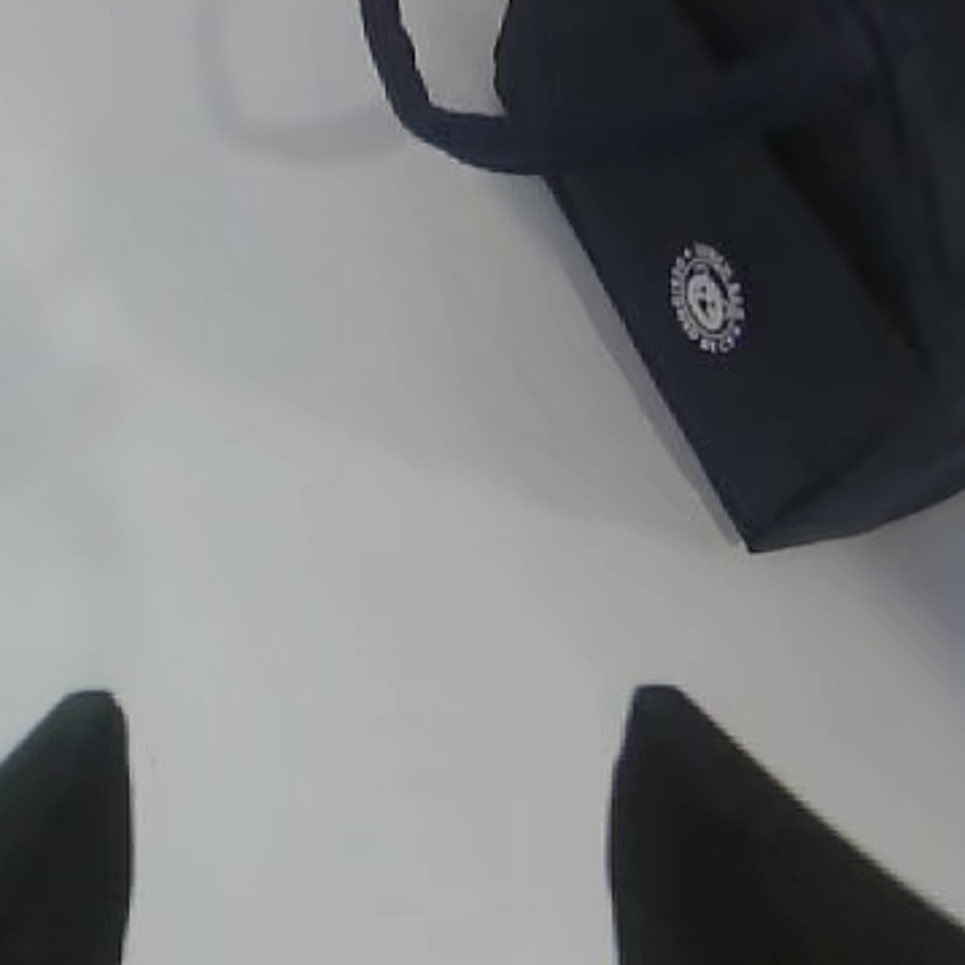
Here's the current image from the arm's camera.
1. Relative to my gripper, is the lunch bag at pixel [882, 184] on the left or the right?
Pretty sure it's right.
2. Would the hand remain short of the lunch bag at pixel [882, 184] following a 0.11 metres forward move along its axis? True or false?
True.
